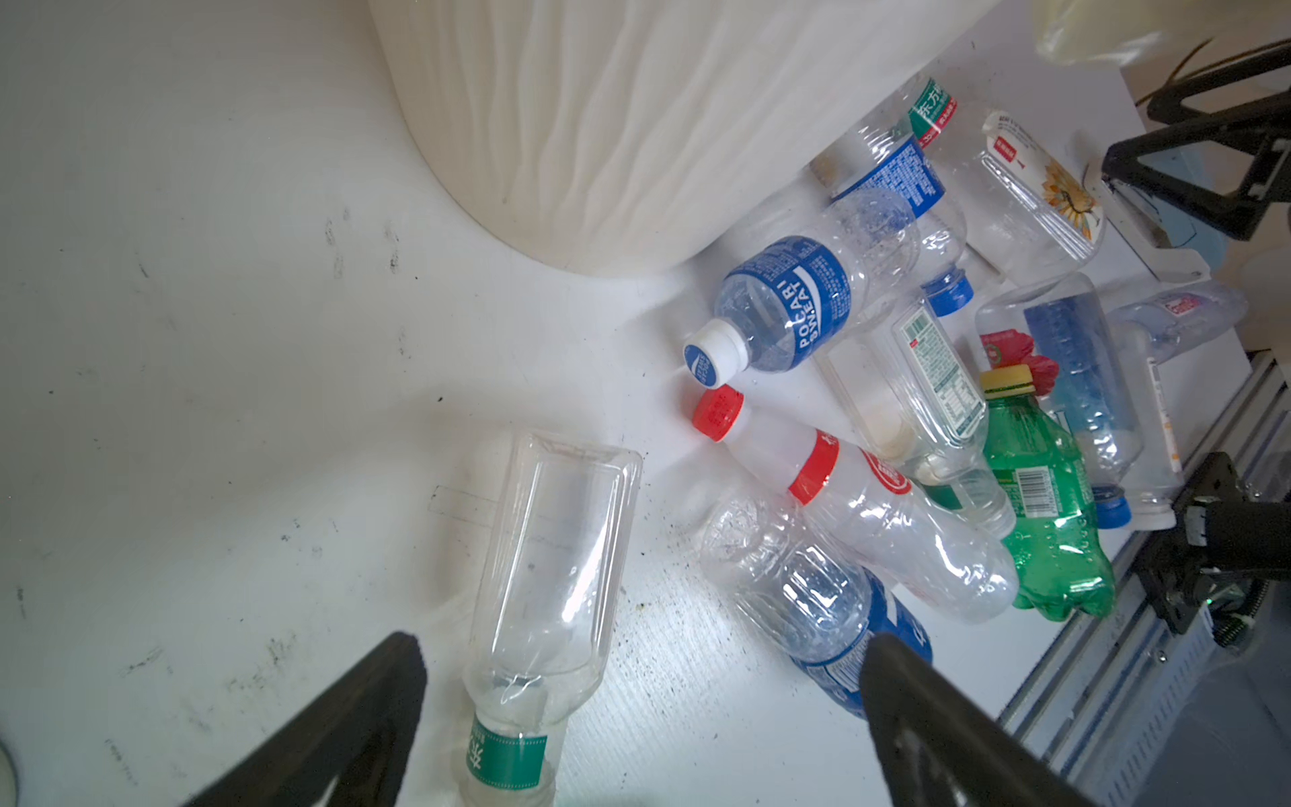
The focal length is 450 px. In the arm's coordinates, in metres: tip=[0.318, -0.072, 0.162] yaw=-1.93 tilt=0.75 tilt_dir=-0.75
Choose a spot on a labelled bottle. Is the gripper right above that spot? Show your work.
Labelled bottle: at (863, 502)
Going straight down, the gripper lands at: (567, 585)
Gap right in the image ≈ 0.159 m
Gap up in the image ≈ 0.031 m
Image right, in the arm's axes = (cos(yaw), sin(yaw)) = (cos(-1.93), sin(-1.93)) = (-0.352, -0.936)
Image up, in the arm's axes = (-sin(yaw), cos(yaw)) = (0.936, -0.352)
Move = gap right * image right + gap up * image up = 0.159 * (-0.352, -0.936) + 0.031 * (0.936, -0.352) = (-0.027, -0.160) m
Target = tip + move = (0.318, -0.072) + (-0.027, -0.160) = (0.291, -0.232) m
Distance to move = sqrt((-0.027)^2 + (-0.160)^2) = 0.162 m
Lined up (within 0.02 m)? 0.162 >= 0.02, so no
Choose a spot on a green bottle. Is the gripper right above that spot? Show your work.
Green bottle: at (1033, 455)
Going straight down, the gripper lands at: (567, 585)
Gap right in the image ≈ 0.310 m
Gap up in the image ≈ 0.060 m
Image right, in the arm's axes = (cos(yaw), sin(yaw)) = (cos(-1.93), sin(-1.93)) = (-0.352, -0.936)
Image up, in the arm's axes = (-sin(yaw), cos(yaw)) = (0.936, -0.352)
Move = gap right * image right + gap up * image up = 0.310 * (-0.352, -0.936) + 0.060 * (0.936, -0.352) = (-0.053, -0.311) m
Target = tip + move = (0.318, -0.072) + (-0.053, -0.311) = (0.265, -0.383) m
Distance to move = sqrt((-0.053)^2 + (-0.311)^2) = 0.315 m
Lined up (within 0.02 m)? 0.315 >= 0.02, so no
